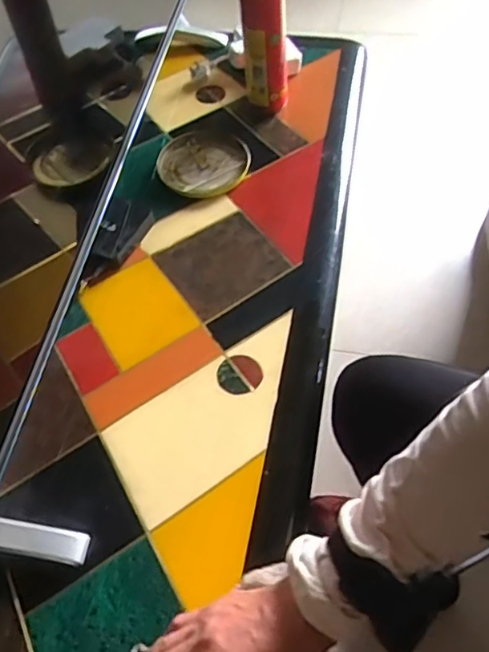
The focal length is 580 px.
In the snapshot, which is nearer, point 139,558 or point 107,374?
point 139,558

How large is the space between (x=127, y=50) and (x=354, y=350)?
0.73 m

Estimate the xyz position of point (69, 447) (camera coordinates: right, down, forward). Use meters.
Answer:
(-0.187, 0.128, 0.633)

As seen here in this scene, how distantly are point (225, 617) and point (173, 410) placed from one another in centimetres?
23.6

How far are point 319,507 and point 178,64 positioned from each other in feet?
2.67

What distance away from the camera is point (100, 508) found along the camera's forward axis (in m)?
0.59

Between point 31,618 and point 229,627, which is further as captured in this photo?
point 31,618

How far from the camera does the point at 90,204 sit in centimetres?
83.6

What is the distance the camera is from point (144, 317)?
2.350ft

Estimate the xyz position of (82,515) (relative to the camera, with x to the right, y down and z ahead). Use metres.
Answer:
(-0.160, 0.185, 0.592)

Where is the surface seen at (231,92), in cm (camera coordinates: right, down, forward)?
(-2.3, -40.2, 96.7)

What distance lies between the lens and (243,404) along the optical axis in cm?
64.5

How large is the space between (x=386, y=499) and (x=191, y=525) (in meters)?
0.22

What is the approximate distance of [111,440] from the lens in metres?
0.63

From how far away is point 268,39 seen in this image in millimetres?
812

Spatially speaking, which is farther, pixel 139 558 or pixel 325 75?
pixel 325 75

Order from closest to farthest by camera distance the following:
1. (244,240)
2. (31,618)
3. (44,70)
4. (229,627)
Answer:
(229,627)
(31,618)
(244,240)
(44,70)

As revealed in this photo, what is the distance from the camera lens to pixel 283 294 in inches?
28.34

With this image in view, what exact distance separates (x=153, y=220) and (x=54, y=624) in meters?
0.49

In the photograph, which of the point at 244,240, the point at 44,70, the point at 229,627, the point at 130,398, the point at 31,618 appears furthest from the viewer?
the point at 44,70

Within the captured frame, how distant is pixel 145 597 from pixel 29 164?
2.140 feet

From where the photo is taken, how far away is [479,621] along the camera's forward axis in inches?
32.91

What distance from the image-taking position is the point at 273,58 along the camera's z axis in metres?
0.85
